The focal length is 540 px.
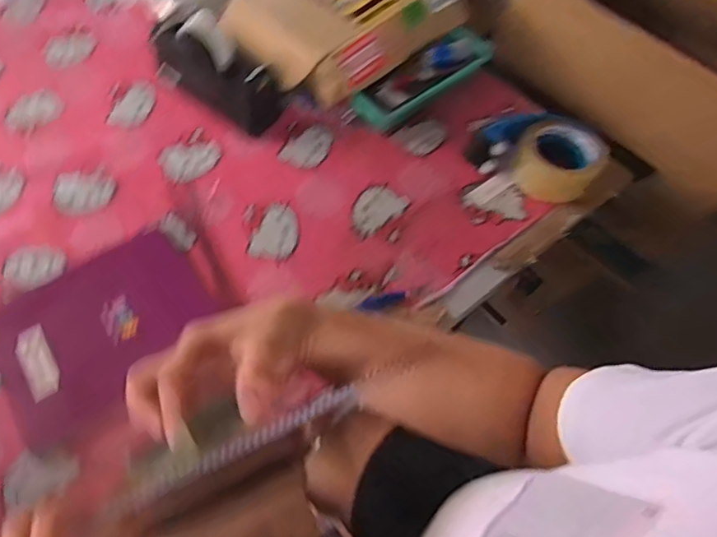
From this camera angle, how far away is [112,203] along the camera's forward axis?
695 millimetres

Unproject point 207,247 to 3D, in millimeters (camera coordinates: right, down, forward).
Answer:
(-197, -27, 672)

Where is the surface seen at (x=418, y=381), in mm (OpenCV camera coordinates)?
(42, 87, 424)

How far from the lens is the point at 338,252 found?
0.707m

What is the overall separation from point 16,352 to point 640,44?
0.908 m

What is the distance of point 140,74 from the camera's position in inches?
32.12

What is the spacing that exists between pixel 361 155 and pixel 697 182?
0.552 metres

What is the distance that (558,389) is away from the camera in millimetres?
412

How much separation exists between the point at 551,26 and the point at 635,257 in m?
0.434

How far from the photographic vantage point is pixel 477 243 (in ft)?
2.404

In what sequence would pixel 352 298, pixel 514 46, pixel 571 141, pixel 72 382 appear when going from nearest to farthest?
pixel 72 382, pixel 352 298, pixel 571 141, pixel 514 46

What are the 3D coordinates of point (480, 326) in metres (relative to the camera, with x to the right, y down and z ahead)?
(0.275, 0.138, 1.344)

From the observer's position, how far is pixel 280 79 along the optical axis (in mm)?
782

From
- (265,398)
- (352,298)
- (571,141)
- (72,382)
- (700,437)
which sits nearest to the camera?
(700,437)

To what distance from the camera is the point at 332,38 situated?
77.4 cm

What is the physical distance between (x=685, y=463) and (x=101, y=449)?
1.671 feet

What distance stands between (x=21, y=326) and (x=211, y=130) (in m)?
0.382

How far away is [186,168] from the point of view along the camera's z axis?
73.4cm

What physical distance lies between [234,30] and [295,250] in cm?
34.8

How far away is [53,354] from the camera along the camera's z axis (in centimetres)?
56.9

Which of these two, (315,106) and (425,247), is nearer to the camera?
(425,247)

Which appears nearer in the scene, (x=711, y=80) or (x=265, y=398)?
(x=265, y=398)

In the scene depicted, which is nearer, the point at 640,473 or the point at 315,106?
the point at 640,473
